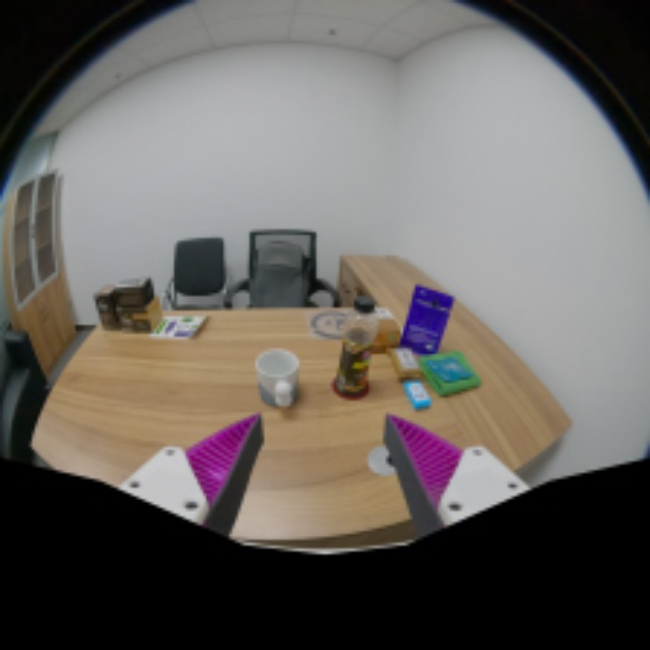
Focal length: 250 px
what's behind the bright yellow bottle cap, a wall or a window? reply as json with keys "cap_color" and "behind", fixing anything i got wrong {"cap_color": "black, not yellow", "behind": "wall"}
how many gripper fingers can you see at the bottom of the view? there are two gripper fingers.
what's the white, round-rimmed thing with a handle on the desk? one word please mug
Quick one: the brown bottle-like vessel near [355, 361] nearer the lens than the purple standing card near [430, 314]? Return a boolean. true
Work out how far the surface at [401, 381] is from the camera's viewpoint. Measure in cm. approximately 62.6 centimetres
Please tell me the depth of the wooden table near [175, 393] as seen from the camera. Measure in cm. approximately 50.9 centimetres
